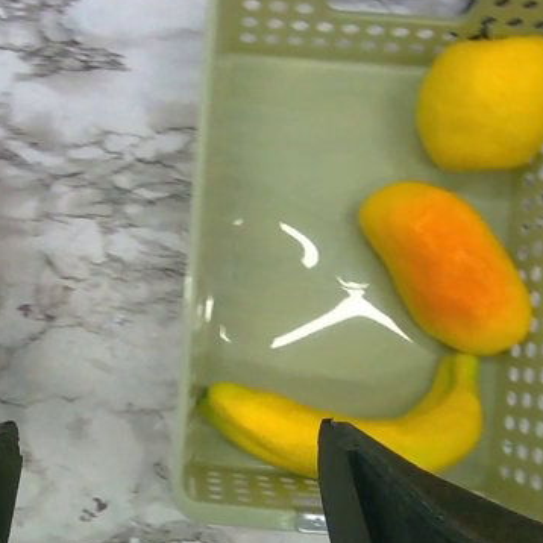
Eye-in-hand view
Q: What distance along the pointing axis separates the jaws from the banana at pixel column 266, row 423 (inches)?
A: 4 in.
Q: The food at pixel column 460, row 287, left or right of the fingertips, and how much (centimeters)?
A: 15 cm to the right.
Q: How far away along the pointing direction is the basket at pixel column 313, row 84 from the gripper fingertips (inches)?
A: 12 in.
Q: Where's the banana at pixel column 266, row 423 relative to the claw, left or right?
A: Right.
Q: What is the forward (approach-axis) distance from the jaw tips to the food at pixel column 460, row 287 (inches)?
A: 6 in.
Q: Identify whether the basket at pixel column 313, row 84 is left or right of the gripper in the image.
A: Right.
